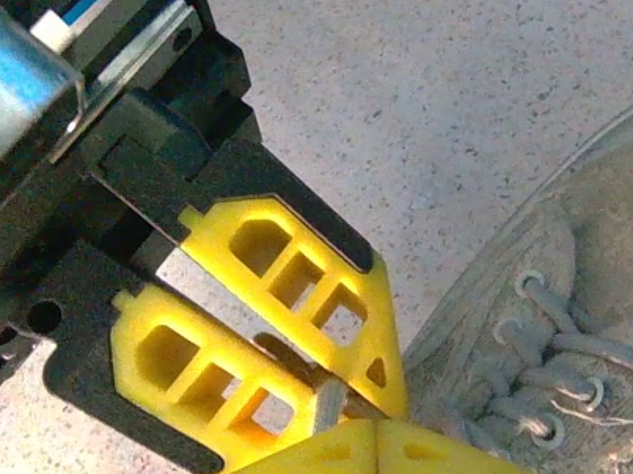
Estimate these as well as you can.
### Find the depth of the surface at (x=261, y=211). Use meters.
0.127 m from the camera.

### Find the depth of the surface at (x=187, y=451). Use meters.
0.125 m from the camera.

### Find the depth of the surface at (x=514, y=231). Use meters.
0.186 m from the camera.

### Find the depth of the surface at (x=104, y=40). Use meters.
0.129 m from the camera.

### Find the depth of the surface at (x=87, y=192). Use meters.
0.129 m from the camera.

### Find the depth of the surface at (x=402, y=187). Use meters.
0.280 m from the camera.

